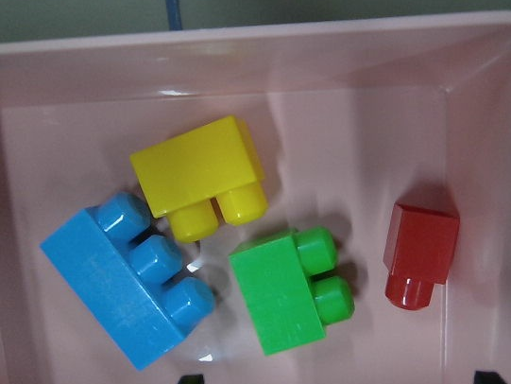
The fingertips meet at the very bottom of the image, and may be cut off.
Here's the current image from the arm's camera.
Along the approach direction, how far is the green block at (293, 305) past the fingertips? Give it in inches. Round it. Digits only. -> 4
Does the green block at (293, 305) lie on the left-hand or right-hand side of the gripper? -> left
